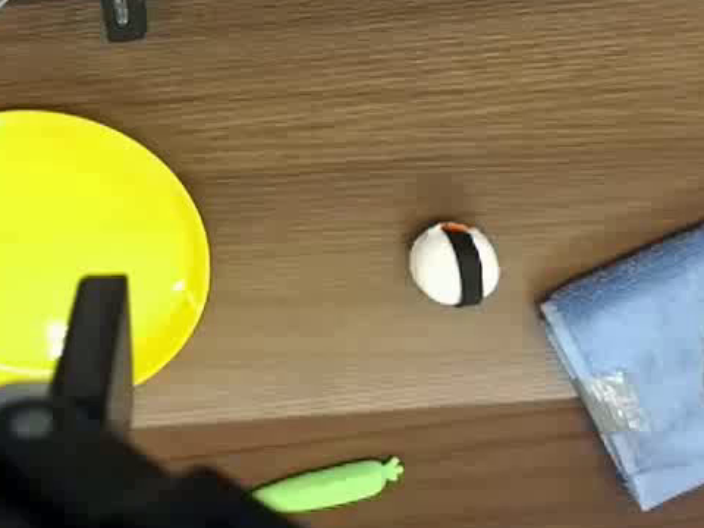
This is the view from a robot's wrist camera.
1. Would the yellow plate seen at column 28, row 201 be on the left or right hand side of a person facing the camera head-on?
right
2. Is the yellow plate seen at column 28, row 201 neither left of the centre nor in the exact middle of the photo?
no
